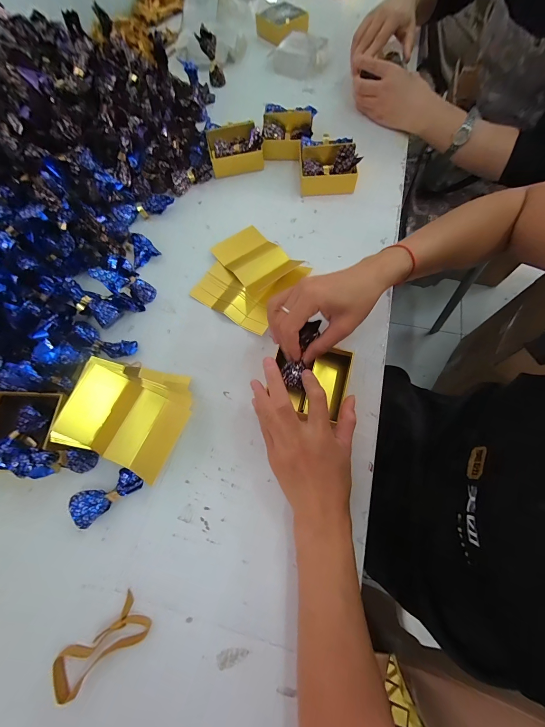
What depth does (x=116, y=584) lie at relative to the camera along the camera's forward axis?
0.285 m

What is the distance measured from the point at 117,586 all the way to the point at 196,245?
438mm

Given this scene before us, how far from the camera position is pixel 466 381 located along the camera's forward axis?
0.806m

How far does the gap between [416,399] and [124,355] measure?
0.453m

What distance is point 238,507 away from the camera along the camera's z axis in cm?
30.6

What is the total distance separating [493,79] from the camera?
1.728ft

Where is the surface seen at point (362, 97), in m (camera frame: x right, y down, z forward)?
(0.164, -0.486, 0.521)

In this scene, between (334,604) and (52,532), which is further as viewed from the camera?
(52,532)

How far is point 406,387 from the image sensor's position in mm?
518

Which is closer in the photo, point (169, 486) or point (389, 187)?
point (169, 486)

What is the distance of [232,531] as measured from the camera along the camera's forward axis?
29.8 cm

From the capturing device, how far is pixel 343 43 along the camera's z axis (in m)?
0.746

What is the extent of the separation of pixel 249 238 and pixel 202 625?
47.0 centimetres

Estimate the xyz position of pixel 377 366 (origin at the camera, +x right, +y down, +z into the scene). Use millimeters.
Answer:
(130, 4, 352)

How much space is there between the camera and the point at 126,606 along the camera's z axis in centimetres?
27.6

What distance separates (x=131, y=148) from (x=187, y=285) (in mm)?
240

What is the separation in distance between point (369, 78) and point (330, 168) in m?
0.217

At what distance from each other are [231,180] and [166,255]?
17.8 cm

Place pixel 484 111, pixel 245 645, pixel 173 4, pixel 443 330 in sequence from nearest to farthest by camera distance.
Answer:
pixel 245 645 < pixel 484 111 < pixel 173 4 < pixel 443 330

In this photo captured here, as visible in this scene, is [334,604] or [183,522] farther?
[183,522]

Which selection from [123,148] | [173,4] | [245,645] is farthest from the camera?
[173,4]

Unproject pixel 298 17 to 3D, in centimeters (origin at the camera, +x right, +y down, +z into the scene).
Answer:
(5.9, -79.3, 65.3)

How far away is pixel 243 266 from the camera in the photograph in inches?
16.11
